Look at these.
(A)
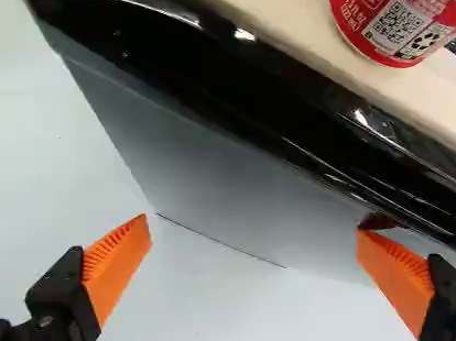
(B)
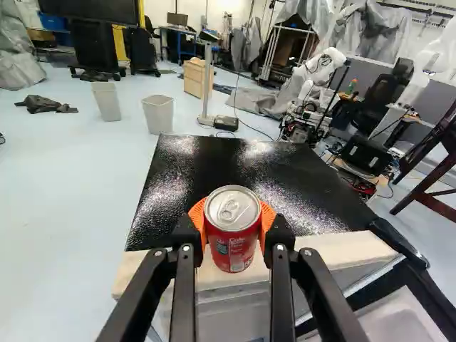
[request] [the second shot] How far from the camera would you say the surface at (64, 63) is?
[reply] Approx. 364.4cm.
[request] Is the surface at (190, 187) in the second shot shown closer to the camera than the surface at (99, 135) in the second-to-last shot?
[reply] Yes.
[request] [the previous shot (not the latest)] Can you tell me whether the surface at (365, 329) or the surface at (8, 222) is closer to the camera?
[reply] The surface at (8, 222).
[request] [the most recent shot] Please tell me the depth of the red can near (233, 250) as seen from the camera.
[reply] Approx. 17.6cm.
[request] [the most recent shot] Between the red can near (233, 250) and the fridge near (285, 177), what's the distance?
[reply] Approx. 27.3cm.
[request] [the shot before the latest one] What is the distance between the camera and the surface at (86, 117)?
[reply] Approx. 86.1cm.
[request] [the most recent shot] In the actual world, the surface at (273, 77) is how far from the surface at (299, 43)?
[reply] Approx. 121.3cm.
